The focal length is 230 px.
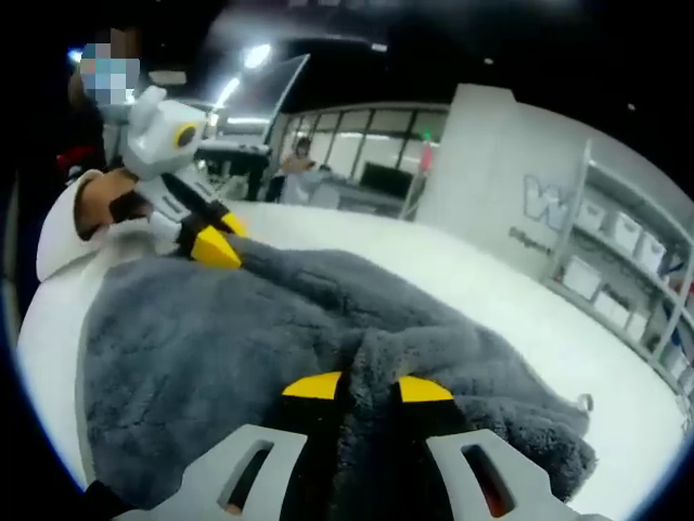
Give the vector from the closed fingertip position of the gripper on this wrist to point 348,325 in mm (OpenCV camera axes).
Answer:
(-19, -22, 11)

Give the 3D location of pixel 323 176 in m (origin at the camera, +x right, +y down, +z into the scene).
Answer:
(-0.396, -0.976, 2.236)

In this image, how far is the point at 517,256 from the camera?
2.07 meters

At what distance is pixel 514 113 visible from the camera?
1.75 meters

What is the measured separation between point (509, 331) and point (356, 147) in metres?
4.65

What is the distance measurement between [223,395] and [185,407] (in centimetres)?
2.1

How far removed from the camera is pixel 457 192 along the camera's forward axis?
2.35 m

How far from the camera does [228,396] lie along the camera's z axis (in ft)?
0.27

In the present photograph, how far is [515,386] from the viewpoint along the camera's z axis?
0.332ft

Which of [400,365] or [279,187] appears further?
[279,187]

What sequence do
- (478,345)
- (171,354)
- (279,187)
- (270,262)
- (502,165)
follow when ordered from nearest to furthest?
(171,354), (478,345), (270,262), (502,165), (279,187)

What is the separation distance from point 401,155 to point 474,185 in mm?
1704

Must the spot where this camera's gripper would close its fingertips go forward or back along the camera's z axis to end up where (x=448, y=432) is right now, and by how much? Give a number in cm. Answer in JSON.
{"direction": "back", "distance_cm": 6.8}

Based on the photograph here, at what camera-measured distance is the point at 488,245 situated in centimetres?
228.6

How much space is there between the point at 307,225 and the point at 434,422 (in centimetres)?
42.0

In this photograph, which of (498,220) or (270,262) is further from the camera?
(498,220)

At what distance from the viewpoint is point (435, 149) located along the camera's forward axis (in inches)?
92.91

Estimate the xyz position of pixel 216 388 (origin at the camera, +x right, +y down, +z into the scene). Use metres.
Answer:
(-0.069, 0.056, 0.083)

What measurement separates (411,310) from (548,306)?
1.750ft

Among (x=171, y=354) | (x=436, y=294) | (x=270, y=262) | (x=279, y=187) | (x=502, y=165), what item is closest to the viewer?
(x=171, y=354)

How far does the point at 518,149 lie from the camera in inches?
72.97

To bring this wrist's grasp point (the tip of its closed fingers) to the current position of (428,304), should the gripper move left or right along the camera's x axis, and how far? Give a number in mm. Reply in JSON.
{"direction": "right", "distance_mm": 35}

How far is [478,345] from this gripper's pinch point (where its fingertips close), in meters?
0.06

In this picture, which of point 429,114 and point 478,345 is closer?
point 478,345

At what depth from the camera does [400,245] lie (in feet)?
1.64

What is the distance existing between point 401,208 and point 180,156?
2.74 m

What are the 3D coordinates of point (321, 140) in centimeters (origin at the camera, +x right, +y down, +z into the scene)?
(-95.0, -305.5, 475.9)
